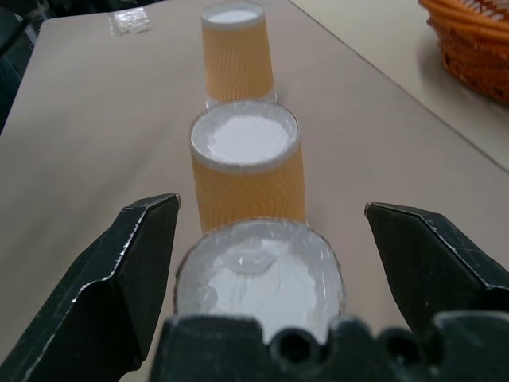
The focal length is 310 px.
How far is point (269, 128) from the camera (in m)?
0.158
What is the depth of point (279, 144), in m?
0.149
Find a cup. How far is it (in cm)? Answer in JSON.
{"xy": [235, 39], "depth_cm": 25.1}
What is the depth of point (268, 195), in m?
0.153
